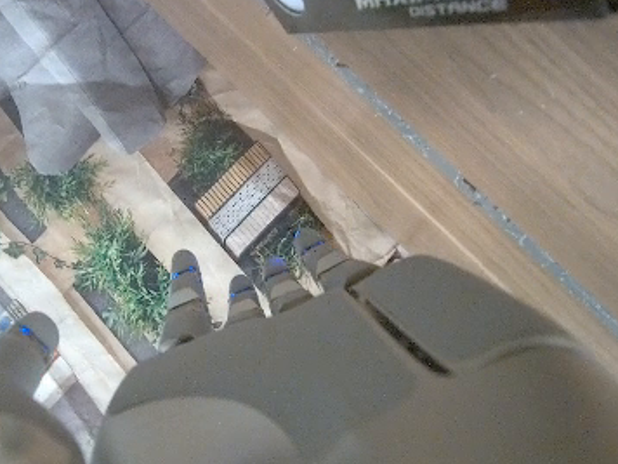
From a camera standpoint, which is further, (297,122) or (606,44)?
(297,122)

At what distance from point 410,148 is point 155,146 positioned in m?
0.331

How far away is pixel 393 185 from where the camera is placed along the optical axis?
0.388 meters

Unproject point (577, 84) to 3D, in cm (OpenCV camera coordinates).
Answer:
(9.4, -4.9, 16.4)

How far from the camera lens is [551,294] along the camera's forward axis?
33.6cm

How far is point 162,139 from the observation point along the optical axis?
0.483 m

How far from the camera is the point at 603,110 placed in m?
0.166

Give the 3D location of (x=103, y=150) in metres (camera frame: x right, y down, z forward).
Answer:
(-0.273, -0.100, 0.469)

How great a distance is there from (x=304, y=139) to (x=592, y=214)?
1.015 ft

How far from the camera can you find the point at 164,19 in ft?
1.631

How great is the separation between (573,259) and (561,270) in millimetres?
24

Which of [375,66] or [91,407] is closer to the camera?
[375,66]

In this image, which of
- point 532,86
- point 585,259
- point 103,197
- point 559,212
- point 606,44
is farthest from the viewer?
point 103,197

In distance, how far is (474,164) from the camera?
0.258m

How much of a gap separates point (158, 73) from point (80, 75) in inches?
4.67

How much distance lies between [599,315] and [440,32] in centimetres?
22.1

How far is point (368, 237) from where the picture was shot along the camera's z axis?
55.8cm

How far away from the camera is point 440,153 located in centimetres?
27.6

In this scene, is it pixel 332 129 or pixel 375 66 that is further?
pixel 332 129

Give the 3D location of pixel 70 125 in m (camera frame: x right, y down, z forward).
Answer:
(-0.326, -0.134, 0.474)

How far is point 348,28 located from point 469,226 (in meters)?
0.233

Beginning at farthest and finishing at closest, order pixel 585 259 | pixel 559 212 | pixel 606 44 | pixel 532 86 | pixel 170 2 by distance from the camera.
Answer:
pixel 170 2
pixel 585 259
pixel 559 212
pixel 532 86
pixel 606 44

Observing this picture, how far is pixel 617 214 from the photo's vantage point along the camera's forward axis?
20.9 centimetres
